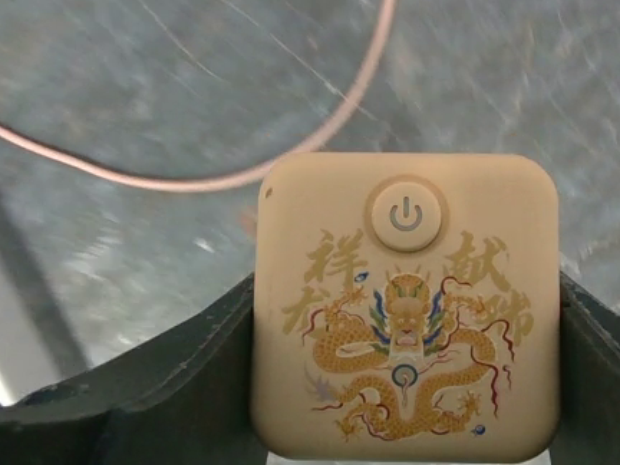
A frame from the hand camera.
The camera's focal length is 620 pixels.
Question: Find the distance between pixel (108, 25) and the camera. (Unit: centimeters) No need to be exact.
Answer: about 23 cm

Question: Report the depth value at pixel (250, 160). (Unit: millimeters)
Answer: about 231 mm

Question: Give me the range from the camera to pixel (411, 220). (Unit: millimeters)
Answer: about 108 mm

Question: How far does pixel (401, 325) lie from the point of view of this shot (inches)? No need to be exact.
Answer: about 4 in

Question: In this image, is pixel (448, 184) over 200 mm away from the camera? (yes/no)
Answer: no

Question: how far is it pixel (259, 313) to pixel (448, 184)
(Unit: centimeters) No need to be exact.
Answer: about 4 cm

